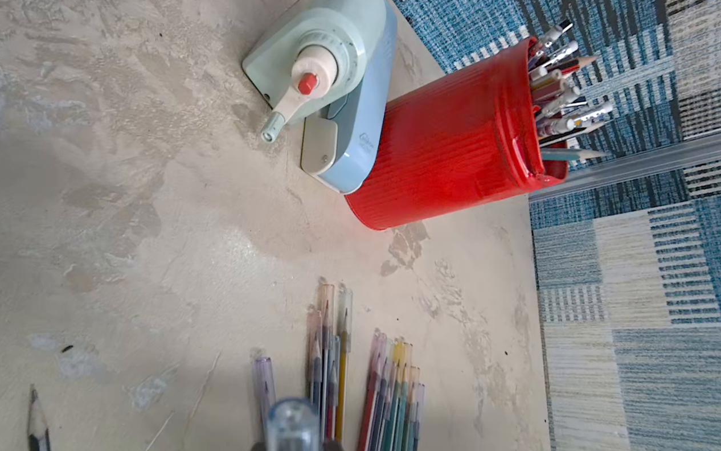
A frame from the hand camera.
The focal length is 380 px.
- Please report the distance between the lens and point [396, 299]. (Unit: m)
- About 0.381 m
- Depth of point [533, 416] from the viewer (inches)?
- About 25.4 in
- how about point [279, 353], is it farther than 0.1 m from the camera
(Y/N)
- Y
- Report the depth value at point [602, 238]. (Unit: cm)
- About 82.9 cm
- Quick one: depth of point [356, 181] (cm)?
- About 29.8 cm
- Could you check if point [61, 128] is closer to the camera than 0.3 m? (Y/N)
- Y
